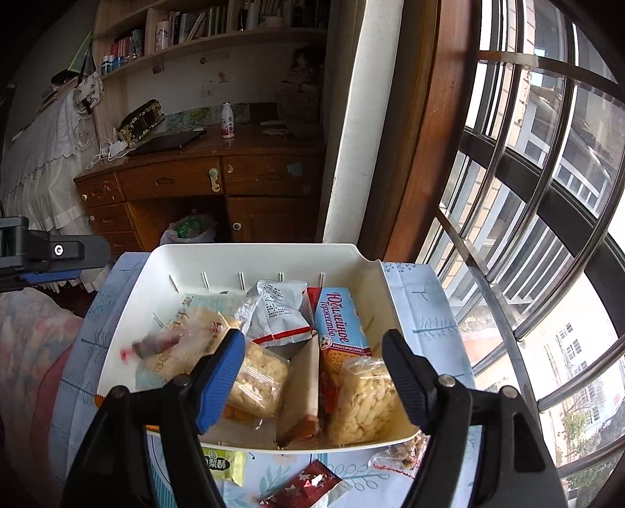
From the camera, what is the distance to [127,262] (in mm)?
380

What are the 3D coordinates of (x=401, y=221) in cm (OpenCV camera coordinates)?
(21.4, -11.6, 54.3)

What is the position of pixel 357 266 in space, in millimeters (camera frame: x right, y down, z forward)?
(63, -4, 336)

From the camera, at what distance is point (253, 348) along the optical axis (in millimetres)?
211

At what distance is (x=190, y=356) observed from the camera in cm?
20.6

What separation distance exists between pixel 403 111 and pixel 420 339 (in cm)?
47.2

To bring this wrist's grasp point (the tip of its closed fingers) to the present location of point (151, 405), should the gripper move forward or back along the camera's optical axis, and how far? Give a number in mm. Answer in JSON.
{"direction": "back", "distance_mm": 70}

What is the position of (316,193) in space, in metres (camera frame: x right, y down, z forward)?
(0.014, -0.258, 0.788)

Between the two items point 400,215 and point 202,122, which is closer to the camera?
point 400,215

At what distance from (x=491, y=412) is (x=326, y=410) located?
0.18 m

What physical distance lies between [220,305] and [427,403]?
0.23 metres

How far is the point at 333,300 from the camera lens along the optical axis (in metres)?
0.30

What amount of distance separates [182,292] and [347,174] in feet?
1.37

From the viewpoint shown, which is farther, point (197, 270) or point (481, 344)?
point (481, 344)

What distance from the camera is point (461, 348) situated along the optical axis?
30.2cm

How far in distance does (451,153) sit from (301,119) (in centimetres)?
76.9

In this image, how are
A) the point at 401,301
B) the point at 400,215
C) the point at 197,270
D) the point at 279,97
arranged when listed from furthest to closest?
the point at 279,97, the point at 400,215, the point at 401,301, the point at 197,270

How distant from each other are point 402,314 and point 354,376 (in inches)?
7.70

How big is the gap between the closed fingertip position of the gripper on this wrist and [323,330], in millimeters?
138

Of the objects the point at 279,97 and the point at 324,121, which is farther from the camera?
the point at 279,97

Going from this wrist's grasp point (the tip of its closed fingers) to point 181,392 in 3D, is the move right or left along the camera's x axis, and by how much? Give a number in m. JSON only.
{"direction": "left", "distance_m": 0.046}

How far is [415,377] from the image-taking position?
0.07 meters

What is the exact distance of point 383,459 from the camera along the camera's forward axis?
17.4 centimetres

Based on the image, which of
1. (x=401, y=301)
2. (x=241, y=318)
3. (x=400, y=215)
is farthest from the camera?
(x=400, y=215)

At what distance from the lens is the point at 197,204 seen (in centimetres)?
120.5

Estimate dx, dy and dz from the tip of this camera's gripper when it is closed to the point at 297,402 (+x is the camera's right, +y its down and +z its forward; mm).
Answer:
(-14, 78, 53)

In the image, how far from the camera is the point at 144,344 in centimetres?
21.5
